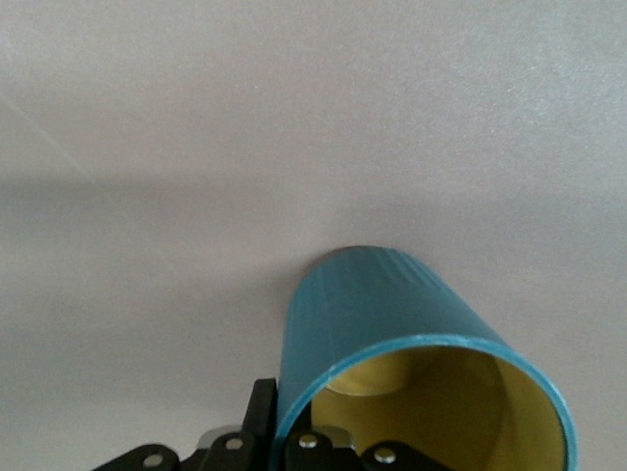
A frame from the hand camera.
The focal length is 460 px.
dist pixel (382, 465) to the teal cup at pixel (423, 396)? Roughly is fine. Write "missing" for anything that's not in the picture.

100 millimeters

